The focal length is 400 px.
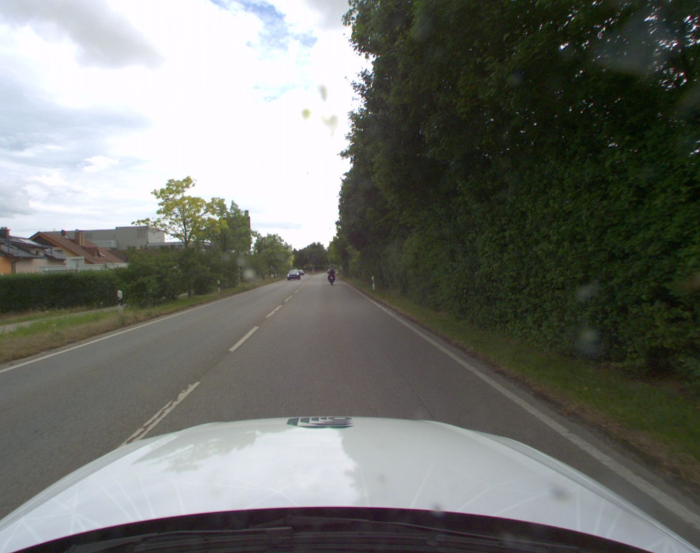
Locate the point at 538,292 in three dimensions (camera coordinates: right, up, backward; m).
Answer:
(3.22, -0.26, -7.21)

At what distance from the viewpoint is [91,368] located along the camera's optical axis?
6118 mm

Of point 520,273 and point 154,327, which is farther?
point 154,327

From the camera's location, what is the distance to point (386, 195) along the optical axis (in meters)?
11.9

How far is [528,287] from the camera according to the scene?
7.45m

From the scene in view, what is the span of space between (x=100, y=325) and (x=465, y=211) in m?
10.2

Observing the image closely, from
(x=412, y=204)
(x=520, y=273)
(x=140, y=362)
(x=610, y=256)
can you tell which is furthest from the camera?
(x=412, y=204)

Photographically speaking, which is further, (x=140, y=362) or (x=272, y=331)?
(x=272, y=331)

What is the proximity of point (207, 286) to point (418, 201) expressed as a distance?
59.7 feet

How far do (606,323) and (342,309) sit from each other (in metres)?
9.05

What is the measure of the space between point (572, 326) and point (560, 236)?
1.37 metres

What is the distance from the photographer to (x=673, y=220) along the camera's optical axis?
14.7 feet

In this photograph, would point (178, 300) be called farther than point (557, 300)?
Yes

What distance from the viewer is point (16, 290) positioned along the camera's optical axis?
1944 cm

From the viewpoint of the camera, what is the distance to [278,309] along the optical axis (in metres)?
14.6

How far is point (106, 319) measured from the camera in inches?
478

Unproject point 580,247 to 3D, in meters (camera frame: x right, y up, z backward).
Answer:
(3.25, 0.42, -5.98)

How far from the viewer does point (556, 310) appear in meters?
6.86

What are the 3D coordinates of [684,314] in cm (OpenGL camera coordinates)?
(388, -43, -502)

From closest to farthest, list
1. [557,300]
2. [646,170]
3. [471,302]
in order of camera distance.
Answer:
[646,170]
[557,300]
[471,302]

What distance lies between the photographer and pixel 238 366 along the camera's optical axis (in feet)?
19.9

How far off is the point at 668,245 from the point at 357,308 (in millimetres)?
10301

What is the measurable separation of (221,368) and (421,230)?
29.1 feet
